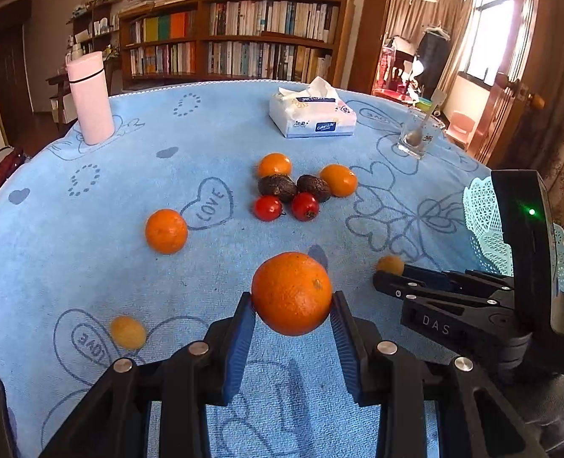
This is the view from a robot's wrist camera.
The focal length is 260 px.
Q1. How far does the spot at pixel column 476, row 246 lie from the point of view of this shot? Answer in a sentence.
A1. The distance between the lens and the spot at pixel column 476, row 246 is 208 millimetres.

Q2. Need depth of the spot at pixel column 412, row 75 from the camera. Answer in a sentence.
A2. Along the camera's viewing axis, the spot at pixel column 412, row 75 is 2378 millimetres out.

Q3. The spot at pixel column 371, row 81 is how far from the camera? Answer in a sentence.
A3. In camera coordinates, the spot at pixel column 371, row 81 has a depth of 1221 millimetres.

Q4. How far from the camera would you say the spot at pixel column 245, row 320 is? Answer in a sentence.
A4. The depth of the spot at pixel column 245, row 320 is 96 millimetres.

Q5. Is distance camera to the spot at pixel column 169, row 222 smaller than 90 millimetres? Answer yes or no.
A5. No.

